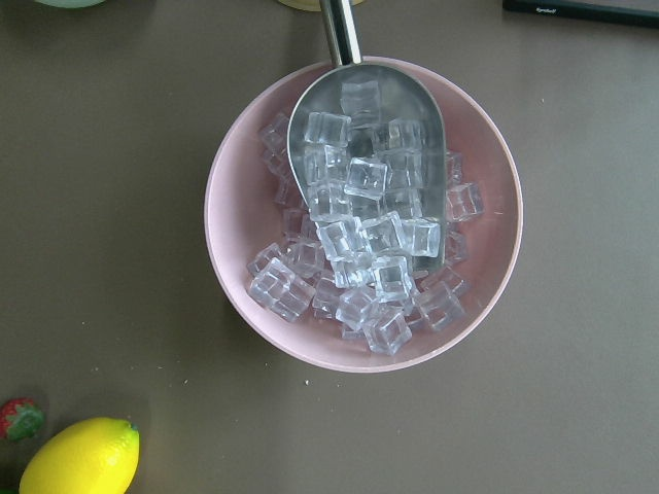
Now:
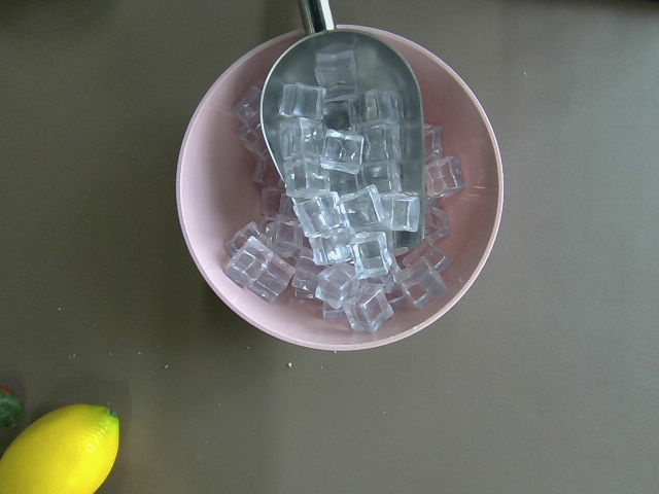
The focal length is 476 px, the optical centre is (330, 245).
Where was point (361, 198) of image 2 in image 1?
[384, 224]
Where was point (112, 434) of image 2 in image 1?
[133, 448]
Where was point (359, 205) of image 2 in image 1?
[381, 230]
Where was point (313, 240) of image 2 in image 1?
[335, 263]
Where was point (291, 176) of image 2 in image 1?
[315, 201]
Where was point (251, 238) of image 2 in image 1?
[274, 259]
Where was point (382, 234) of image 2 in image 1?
[403, 259]
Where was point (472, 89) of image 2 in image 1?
[490, 115]
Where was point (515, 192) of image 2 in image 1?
[532, 217]
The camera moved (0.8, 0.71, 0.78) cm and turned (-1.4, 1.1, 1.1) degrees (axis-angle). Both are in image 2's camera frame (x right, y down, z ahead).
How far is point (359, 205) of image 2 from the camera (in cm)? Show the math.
In image 1: (381, 230)
Lens distortion: small
Without the rotation = (381, 230) rotated by (1.4, -1.1, -1.1) degrees = (371, 217)
Shift in x = 371 - 359 = 12 px
Pixels from centre = 371 - 330 = 41 px
Depth = (focal length × move right - pixels from centre × move ahead) / shift = (476 × 0.8 - 41 × 0.78) / 12 = (380.8 - 31.98) / 12 = 348.82 / 12 = 29.1 cm
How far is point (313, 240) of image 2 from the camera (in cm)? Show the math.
In image 1: (335, 263)
Lens distortion: small
Without the rotation = (335, 263) rotated by (1.4, -1.1, -1.1) degrees = (326, 251)
Shift in x = 326 - 313 = 13 px
Pixels from centre = 326 - 330 = -4 px
Depth = (focal length × move right - pixels from centre × move ahead) / shift = (476 × 0.8 - (-4) × 0.78) / 13 = (380.8 - (-3.12)) / 13 = 383.92 / 13 = 29.5 cm
